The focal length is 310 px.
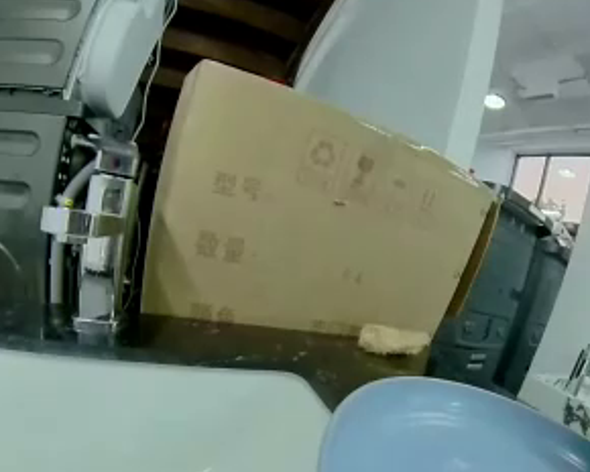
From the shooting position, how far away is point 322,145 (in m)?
0.398

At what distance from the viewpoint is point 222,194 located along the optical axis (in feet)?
1.222

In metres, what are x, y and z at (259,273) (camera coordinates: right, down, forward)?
(-0.047, 0.048, 0.401)

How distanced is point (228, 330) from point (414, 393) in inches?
10.45

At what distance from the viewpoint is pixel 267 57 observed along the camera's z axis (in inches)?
76.26

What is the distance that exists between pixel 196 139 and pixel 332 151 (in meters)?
0.164

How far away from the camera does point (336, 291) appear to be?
17.45 inches

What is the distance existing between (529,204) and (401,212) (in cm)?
80.8

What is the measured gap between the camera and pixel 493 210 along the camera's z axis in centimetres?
52.2

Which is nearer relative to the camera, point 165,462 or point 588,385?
point 165,462

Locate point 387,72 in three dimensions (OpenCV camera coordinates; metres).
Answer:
(0.323, -0.621, 1.117)

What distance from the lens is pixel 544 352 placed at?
3.329ft

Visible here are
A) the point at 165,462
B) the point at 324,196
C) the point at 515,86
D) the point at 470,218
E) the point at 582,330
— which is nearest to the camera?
the point at 165,462

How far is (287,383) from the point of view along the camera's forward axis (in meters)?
0.286

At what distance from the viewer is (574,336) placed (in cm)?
91.9

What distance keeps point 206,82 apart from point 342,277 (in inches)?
11.96

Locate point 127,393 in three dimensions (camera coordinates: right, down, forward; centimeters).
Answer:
(-16.3, 13.7, 24.5)

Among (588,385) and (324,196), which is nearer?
(324,196)

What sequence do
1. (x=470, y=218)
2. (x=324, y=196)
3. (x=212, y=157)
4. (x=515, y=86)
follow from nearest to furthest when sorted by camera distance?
(x=212, y=157), (x=324, y=196), (x=470, y=218), (x=515, y=86)

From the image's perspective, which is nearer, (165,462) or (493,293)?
(165,462)

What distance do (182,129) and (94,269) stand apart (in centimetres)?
18.0

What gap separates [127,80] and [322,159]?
2.027 feet

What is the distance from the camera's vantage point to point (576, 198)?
396.1 centimetres
